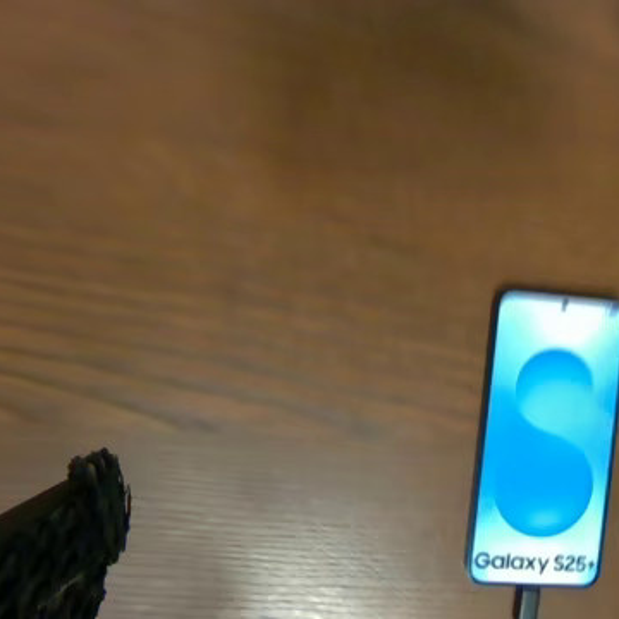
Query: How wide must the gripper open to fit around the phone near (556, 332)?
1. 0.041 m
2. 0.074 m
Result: 2.
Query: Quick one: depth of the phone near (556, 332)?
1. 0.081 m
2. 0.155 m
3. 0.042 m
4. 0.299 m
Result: 4.
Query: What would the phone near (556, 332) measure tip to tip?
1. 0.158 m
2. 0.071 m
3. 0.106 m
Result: 1.
